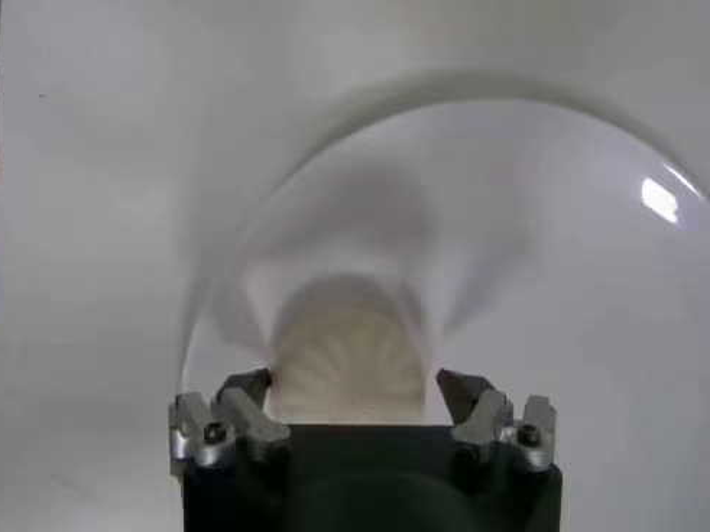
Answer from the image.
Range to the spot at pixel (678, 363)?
~275 millimeters
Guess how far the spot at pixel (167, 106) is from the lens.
~240 millimeters
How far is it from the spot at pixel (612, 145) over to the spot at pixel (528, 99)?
~50 millimeters
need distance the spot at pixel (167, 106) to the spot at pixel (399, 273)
~149 millimeters
